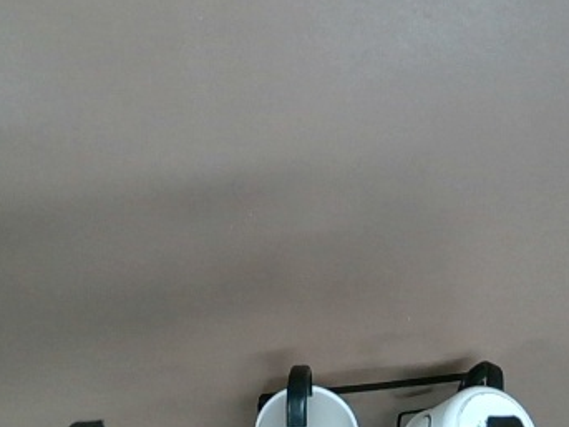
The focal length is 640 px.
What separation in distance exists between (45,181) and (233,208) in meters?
0.179

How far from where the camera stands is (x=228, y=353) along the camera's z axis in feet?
2.109

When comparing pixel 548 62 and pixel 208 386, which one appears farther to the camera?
pixel 208 386

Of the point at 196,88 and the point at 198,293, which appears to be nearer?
the point at 196,88

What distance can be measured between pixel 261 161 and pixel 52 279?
0.776ft

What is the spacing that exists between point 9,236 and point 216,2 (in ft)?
0.984

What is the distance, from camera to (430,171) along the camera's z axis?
587 mm

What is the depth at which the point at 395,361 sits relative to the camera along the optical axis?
628 millimetres

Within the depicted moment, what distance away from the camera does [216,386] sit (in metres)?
0.651

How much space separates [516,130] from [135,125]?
0.352m

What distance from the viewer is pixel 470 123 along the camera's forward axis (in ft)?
1.885

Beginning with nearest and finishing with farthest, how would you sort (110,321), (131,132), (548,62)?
(548,62) → (131,132) → (110,321)

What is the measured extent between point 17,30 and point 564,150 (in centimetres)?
51.3

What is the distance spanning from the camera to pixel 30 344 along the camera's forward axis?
0.661m

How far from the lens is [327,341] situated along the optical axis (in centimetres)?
63.1

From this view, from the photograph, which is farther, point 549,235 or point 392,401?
point 392,401

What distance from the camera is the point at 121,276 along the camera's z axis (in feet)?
2.094

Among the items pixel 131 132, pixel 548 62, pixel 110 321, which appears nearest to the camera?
pixel 548 62

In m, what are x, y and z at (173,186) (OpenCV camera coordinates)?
(-0.103, -0.025, 0.615)

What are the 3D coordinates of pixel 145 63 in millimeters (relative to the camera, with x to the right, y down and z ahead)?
(-126, -137, 594)

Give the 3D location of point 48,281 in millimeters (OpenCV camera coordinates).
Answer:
(-227, 66, 646)

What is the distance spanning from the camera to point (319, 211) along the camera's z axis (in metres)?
0.606

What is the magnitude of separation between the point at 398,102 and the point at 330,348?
0.246m
